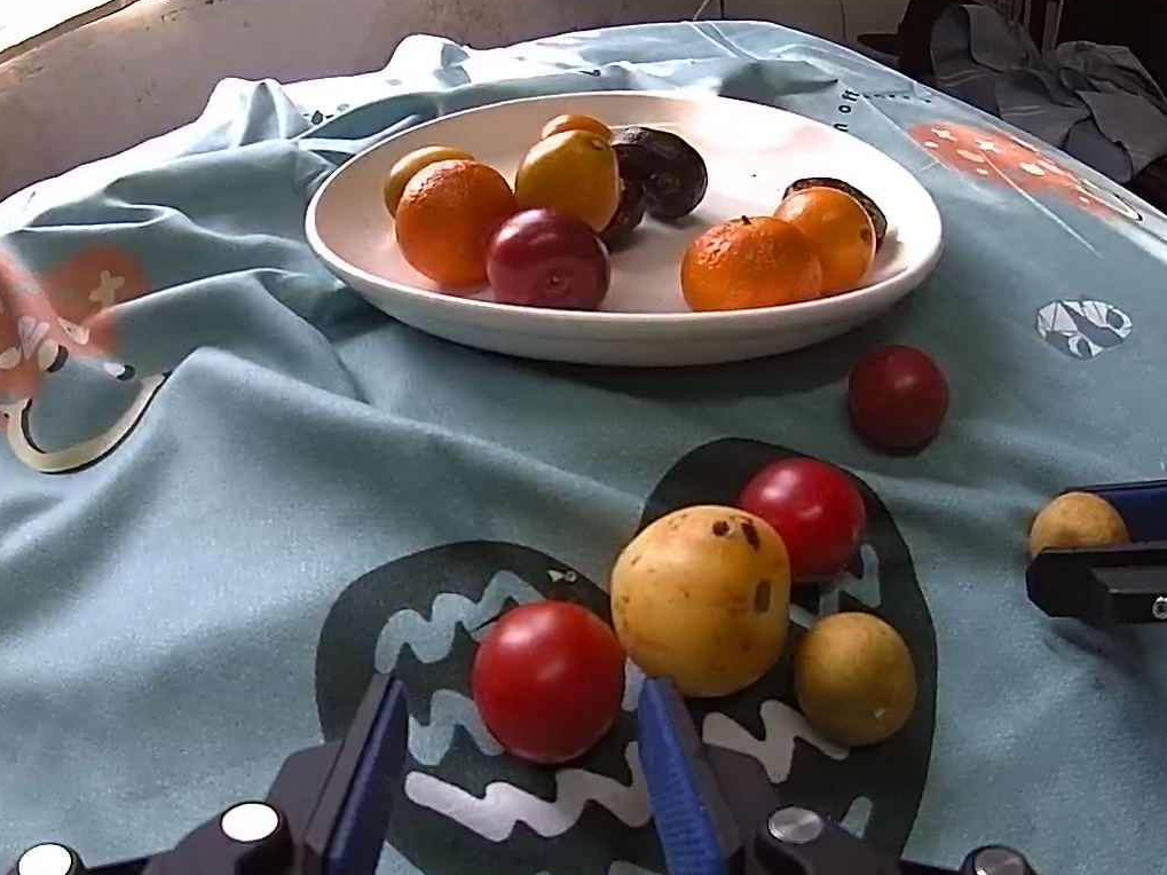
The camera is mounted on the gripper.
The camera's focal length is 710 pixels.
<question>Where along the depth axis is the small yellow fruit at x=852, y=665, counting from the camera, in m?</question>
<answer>Depth: 0.122 m.</answer>
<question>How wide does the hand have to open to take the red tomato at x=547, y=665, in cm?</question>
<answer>roughly 2.9 cm</answer>
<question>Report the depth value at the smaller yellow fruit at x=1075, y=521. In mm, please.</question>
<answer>Maybe 136 mm.</answer>
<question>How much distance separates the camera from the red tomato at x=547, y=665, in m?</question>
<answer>I'd say 0.126 m.</answer>
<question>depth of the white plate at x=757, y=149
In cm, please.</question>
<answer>31.8 cm from the camera.</answer>
